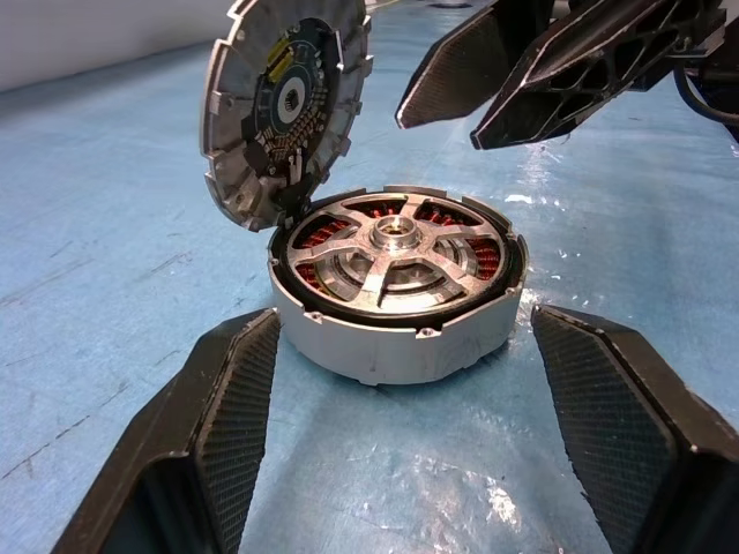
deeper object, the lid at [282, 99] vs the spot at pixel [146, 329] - The spot at pixel [146, 329].
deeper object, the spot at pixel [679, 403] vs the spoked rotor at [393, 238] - The spoked rotor at [393, 238].
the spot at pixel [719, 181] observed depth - 27.8cm.
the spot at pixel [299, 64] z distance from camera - 13.9cm.
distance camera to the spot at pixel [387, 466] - 12.8cm.
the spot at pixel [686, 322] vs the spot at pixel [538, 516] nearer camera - The spot at pixel [538, 516].
